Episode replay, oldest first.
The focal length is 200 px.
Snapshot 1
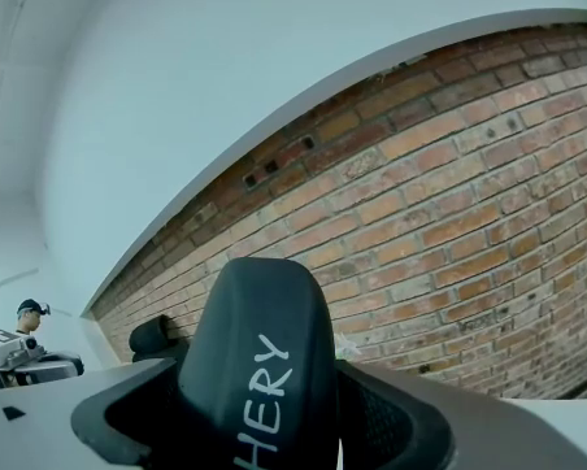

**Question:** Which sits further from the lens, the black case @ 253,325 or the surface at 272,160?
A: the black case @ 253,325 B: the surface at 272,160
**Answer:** B: the surface at 272,160

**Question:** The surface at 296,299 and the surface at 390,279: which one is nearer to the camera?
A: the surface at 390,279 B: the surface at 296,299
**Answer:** B: the surface at 296,299

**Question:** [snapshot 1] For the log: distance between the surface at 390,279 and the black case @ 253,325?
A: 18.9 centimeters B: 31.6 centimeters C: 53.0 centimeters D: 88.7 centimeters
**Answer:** C: 53.0 centimeters

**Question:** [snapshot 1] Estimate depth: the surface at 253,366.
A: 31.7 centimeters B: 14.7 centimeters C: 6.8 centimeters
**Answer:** C: 6.8 centimeters

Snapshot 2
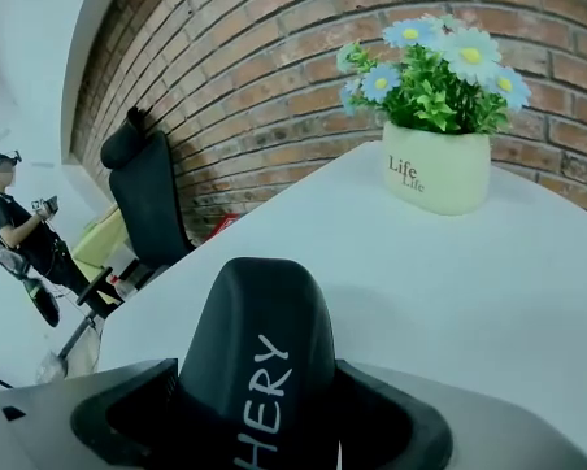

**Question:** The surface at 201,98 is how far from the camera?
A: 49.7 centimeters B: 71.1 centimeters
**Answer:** A: 49.7 centimeters

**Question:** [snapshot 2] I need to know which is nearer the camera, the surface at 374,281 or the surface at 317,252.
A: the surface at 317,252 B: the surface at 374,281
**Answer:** B: the surface at 374,281

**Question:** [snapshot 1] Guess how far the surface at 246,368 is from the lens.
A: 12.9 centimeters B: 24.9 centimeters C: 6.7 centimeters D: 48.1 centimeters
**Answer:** C: 6.7 centimeters

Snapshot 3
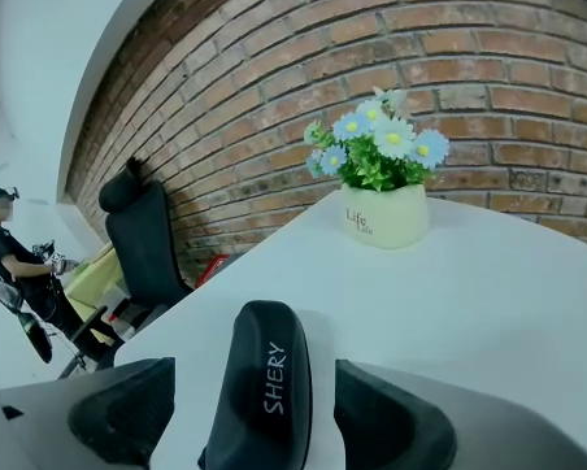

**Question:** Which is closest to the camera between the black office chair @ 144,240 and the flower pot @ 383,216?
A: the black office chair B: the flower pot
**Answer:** B: the flower pot

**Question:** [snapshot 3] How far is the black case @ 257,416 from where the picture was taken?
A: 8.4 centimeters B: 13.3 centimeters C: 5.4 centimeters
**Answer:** A: 8.4 centimeters

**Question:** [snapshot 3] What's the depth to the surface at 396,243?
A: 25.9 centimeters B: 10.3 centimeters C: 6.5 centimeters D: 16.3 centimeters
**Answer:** A: 25.9 centimeters

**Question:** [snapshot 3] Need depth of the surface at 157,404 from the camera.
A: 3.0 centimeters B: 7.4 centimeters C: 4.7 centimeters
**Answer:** C: 4.7 centimeters

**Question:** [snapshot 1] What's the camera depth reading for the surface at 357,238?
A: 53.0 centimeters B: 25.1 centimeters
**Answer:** A: 53.0 centimeters

